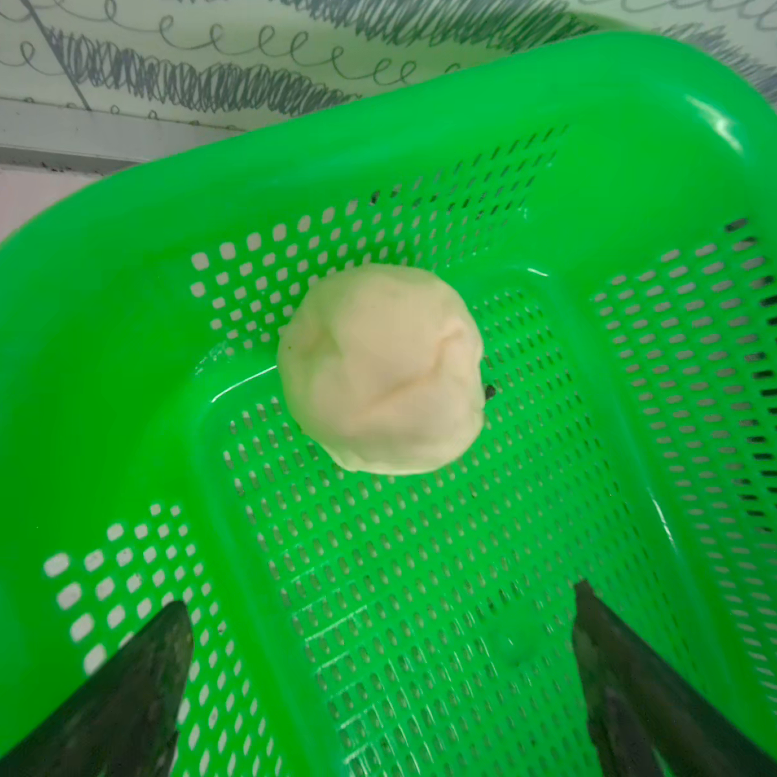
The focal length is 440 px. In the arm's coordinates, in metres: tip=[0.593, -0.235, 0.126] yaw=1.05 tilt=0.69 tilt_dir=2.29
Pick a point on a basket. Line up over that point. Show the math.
Basket: pixel (709, 457)
Spot straight below the gripper: (326, 545)
Error right in the image ≈ 0.161 m
Error up in the image ≈ 0.033 m
Image right, in the arm's axes = (cos(yaw), sin(yaw)) = (cos(1.05), sin(1.05)) = (0.498, 0.867)
Image up, in the arm's axes = (-sin(yaw), cos(yaw)) = (-0.867, 0.498)
Move = error right × image right + error up × image up = 0.161 × (0.498, 0.867) + 0.033 × (-0.867, 0.498) = (0.052, 0.156) m
Goal = tip + move = (0.593, -0.235) + (0.052, 0.156) = (0.645, -0.079) m
Length of the move = √(0.052² + 0.156²) = 0.164 m
Already lined up (within 0.02 m)? 0.164 ≥ 0.02, so no
